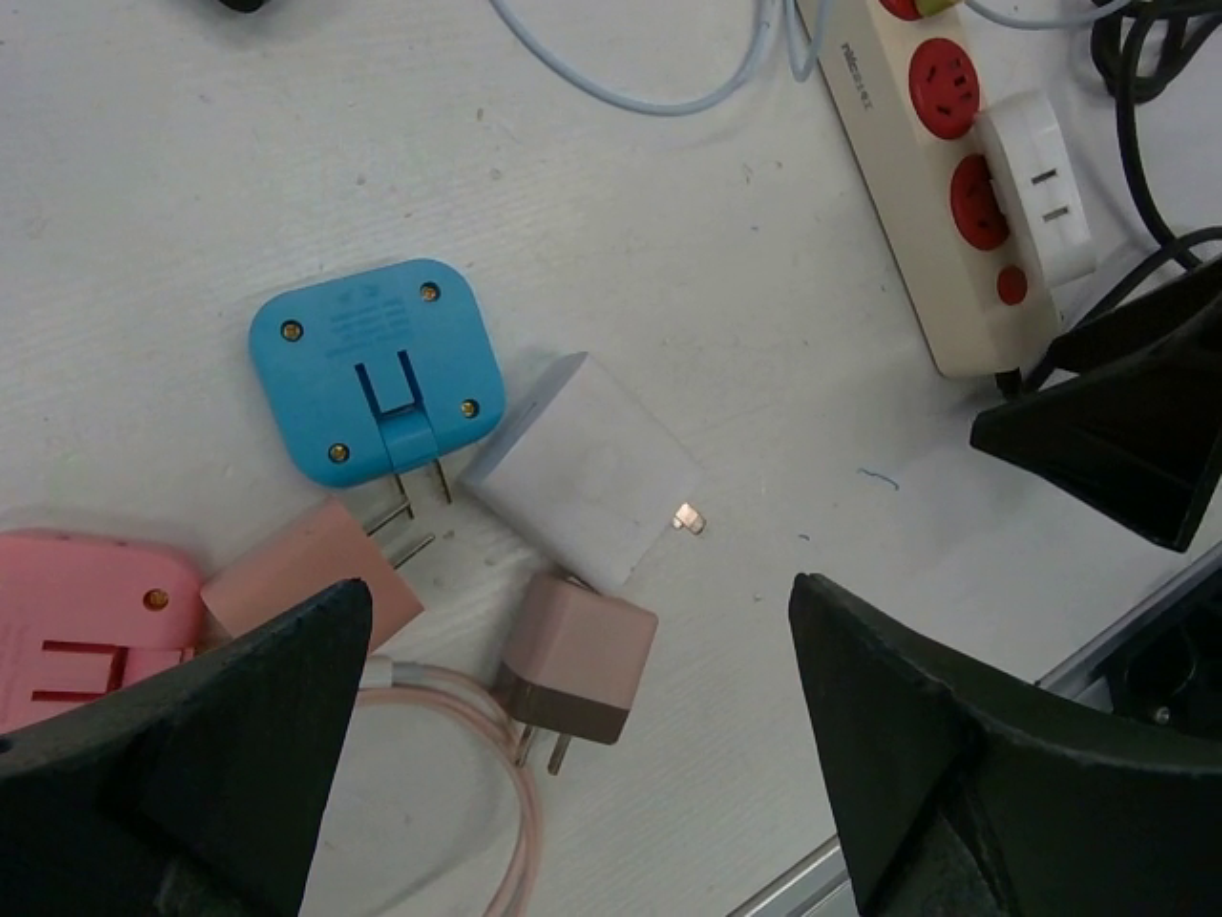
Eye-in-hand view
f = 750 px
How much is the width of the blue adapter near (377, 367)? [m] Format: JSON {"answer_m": 0.064}
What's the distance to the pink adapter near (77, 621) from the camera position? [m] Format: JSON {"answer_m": 0.184}
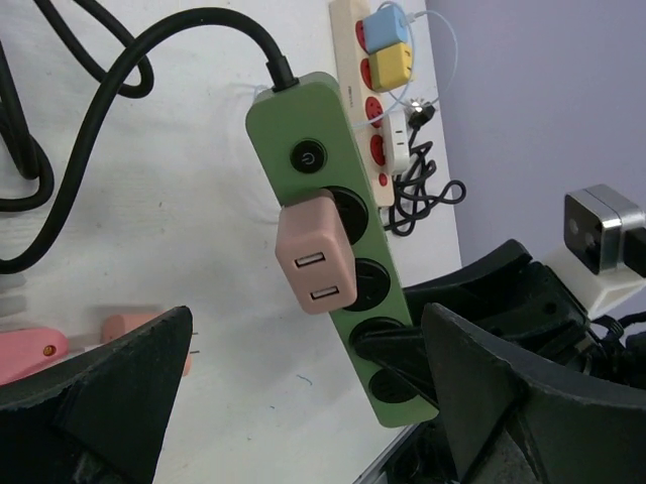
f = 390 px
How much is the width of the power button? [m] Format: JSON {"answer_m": 0.017}
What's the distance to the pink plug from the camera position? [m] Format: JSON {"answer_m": 0.163}
